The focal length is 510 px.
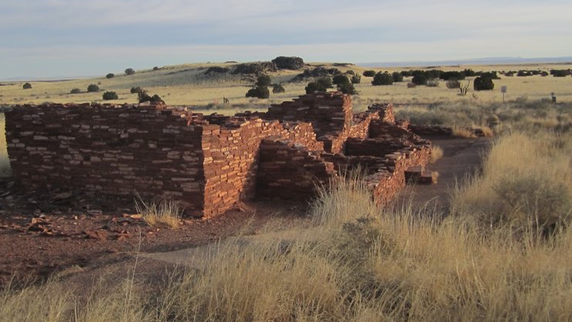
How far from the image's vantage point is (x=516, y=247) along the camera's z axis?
4.90m

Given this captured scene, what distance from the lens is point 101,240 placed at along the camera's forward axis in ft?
21.8

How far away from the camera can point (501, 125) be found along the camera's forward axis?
20203 mm

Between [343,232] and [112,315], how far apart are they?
8.40 feet

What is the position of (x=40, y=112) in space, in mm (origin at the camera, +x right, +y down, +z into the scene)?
(-4478, -873, 8903)

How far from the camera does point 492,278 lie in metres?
4.20

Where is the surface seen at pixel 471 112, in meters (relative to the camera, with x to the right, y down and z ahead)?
(8.87, -2.37, 25.02)

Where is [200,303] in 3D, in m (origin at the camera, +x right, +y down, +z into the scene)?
(-0.65, 1.07, 3.81)

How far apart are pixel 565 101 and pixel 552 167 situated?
2389cm

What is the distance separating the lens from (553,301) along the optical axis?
3672 millimetres

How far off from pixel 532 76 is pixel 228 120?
65.8 meters

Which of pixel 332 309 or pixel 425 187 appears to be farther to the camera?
pixel 425 187

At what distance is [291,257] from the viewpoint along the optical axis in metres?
4.49

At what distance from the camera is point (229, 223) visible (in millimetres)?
7991

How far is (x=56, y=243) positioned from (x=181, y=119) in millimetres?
2673

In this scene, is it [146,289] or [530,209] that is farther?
[530,209]

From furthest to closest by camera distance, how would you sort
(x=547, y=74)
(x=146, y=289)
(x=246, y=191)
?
(x=547, y=74)
(x=246, y=191)
(x=146, y=289)

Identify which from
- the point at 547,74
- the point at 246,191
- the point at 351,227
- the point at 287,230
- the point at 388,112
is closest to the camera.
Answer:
the point at 351,227

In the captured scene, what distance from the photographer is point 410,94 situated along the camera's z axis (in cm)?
4149

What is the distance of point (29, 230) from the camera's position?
6.99 metres

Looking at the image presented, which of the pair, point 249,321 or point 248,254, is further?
point 248,254

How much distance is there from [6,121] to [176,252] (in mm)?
5674

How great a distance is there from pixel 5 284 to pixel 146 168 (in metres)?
3.42
